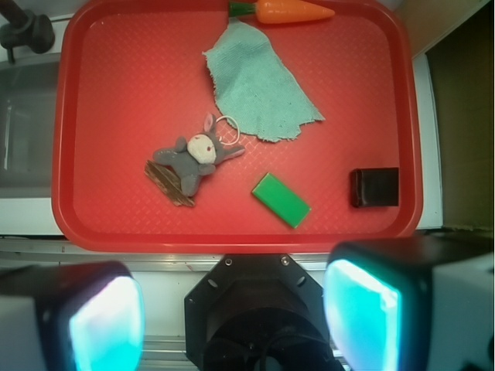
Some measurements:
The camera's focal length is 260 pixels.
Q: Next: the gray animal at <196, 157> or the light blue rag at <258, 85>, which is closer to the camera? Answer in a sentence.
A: The nearer to the camera, of the gray animal at <196, 157> and the light blue rag at <258, 85>, is the gray animal.
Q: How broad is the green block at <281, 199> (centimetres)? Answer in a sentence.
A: The green block at <281, 199> measures 3.1 cm across.
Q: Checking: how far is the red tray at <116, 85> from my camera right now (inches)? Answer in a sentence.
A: The red tray at <116, 85> sits 11.3 in from the camera.
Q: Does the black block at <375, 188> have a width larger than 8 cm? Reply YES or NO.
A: NO
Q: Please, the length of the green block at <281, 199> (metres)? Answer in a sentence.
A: A ruler laid along the green block at <281, 199> would read about 0.061 m.
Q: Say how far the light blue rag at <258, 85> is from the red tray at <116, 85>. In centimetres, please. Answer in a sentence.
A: Measured point to point, the light blue rag at <258, 85> and the red tray at <116, 85> are 16.4 cm apart.
